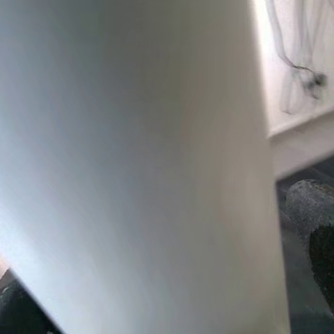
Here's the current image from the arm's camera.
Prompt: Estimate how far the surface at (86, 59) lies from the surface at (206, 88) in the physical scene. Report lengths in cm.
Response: 1.7 cm

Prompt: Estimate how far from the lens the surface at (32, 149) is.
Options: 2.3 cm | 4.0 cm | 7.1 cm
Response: 4.0 cm

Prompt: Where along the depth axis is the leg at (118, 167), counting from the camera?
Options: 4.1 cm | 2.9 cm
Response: 4.1 cm

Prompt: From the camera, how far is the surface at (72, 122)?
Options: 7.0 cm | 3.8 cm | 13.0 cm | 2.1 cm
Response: 3.8 cm

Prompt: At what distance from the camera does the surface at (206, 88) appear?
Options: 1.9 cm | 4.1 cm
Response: 4.1 cm

